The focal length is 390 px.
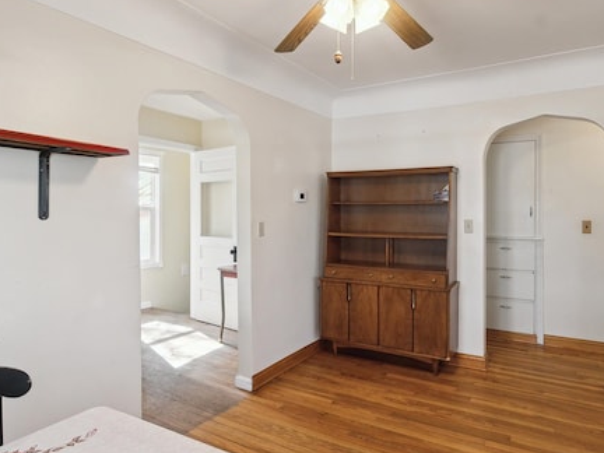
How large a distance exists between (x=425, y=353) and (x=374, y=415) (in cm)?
85

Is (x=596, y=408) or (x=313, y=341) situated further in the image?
(x=313, y=341)

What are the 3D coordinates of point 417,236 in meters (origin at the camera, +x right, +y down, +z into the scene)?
(1.02, 0.09, 3.41)

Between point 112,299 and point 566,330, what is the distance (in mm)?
4166

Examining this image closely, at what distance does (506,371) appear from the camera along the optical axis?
3396 millimetres

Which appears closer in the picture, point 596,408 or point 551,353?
point 596,408

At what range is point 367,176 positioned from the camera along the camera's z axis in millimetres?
3848

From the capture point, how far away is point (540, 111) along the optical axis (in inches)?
124

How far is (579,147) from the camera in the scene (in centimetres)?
382

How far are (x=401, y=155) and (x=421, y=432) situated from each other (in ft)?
7.88

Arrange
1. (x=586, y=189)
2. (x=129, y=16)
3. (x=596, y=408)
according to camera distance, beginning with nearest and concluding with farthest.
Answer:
(x=129, y=16) → (x=596, y=408) → (x=586, y=189)

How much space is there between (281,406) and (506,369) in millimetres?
2032

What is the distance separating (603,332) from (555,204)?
4.32 ft

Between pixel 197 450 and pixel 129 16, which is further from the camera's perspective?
pixel 129 16

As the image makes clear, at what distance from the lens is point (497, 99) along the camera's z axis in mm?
3313

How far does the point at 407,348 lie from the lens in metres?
3.40

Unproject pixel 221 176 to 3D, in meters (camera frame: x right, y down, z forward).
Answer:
(-0.94, -0.60, 4.71)

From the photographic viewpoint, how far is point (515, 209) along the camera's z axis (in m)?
4.10

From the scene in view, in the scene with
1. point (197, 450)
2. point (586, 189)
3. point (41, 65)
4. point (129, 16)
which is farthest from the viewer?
point (586, 189)

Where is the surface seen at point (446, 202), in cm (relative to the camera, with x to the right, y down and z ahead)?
(129, -22, 342)

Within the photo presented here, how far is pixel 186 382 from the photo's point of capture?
10.7ft

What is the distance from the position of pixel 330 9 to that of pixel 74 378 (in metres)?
2.08

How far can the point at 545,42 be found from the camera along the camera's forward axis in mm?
2645
